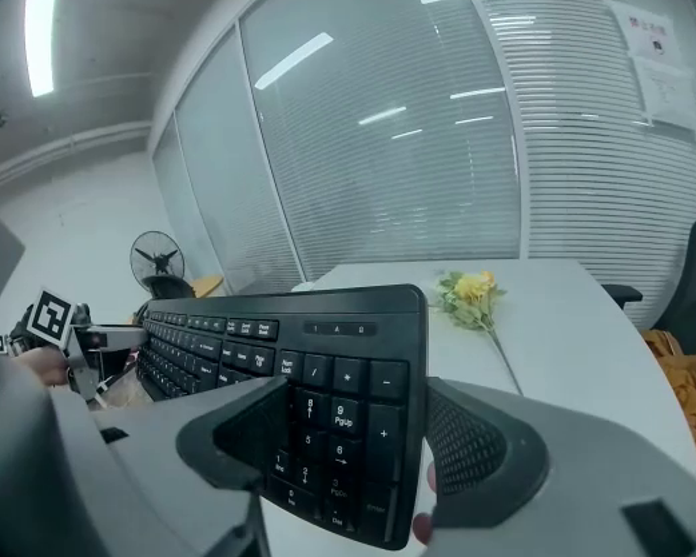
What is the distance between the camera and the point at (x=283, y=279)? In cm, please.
126.8 centimeters
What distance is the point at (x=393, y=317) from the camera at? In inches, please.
3.9 inches
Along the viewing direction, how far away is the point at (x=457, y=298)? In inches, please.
15.0 inches
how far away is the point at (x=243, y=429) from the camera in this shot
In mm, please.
65 millimeters
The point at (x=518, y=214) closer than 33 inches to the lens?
Yes
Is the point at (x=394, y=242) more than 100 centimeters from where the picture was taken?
No
